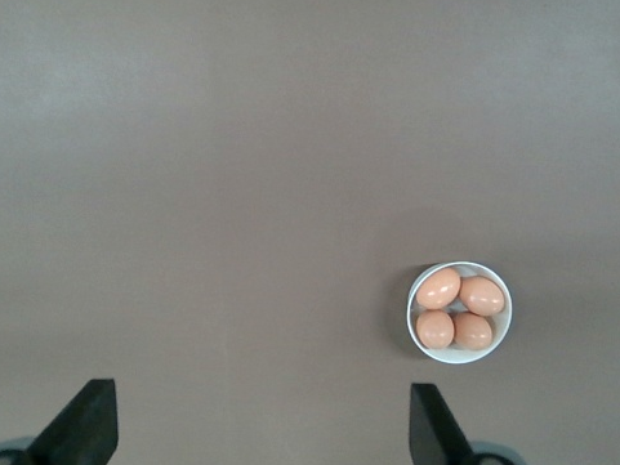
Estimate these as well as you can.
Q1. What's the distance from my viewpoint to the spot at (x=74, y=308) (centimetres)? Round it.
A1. 60 centimetres

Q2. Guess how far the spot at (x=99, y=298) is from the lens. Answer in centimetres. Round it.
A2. 59 centimetres

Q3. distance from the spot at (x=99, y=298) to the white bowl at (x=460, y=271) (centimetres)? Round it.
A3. 43 centimetres

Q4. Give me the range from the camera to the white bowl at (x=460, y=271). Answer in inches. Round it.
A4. 24 inches

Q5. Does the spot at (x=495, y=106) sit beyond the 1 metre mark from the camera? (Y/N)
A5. N

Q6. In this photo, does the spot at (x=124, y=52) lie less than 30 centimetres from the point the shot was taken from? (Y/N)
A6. N

